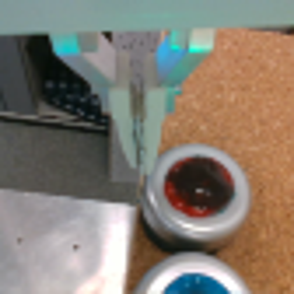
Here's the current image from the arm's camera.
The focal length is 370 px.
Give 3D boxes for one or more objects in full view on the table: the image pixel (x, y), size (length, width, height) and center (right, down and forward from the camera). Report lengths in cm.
silver round metal container: [166, 225]; [6.6, 6.3, 3.7]; [3.1, 3.6, 24.0] cm

